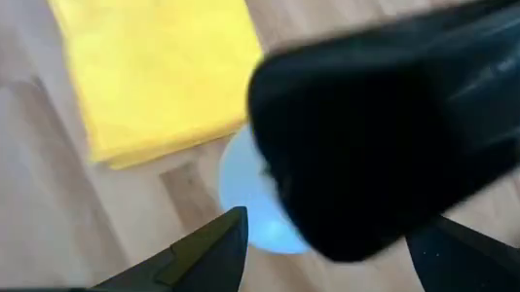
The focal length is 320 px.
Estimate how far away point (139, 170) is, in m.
0.249
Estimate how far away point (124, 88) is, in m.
0.239
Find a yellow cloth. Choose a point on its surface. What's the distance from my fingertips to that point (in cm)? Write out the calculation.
Where the fingertips would meet: at (332, 221), depth ≈ 10.9 cm
Yellow cloth: at (163, 51), depth ≈ 25.3 cm
Ahead = object depth − fingertip depth = 25.3 − 10.9 = 14.4 cm
Right of the fingertips ≈ -12.2 cm
Down from the fingertips ≈ -11.2 cm
Straight-line distance = √(ahead² + right² + down²) = √(14.4² + (-12.2)² + (-11.2)²) = 21.9 cm
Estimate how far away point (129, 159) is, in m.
0.242
